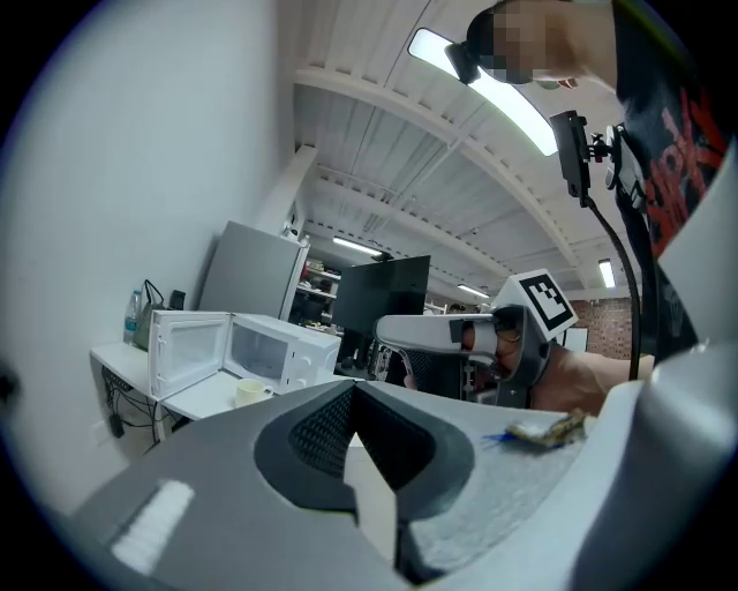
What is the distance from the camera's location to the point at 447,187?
195.3 centimetres

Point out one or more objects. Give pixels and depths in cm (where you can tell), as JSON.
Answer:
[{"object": "cup", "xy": [248, 394], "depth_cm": 40.9}, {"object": "microwave", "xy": [284, 346]}]

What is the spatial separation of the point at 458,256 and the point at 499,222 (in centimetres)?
145.5

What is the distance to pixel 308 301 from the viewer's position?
3.282 m

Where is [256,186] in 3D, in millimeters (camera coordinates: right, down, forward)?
(-995, -926, 1206)

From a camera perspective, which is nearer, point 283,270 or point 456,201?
point 283,270

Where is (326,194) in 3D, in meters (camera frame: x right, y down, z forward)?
(-0.760, -1.687, 2.690)

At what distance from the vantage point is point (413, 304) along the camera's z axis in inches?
50.54

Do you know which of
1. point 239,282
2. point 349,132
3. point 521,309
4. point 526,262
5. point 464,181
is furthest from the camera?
point 526,262

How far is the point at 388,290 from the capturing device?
1.508 meters

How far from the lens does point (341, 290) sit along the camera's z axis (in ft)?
6.808

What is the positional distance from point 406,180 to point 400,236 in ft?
5.072

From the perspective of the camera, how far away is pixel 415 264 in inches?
53.17

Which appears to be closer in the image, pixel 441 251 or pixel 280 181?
pixel 280 181

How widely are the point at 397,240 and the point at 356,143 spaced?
233.9cm

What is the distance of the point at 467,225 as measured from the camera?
257.6 centimetres

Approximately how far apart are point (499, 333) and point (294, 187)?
7.043 feet

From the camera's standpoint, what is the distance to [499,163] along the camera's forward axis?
128.1 centimetres
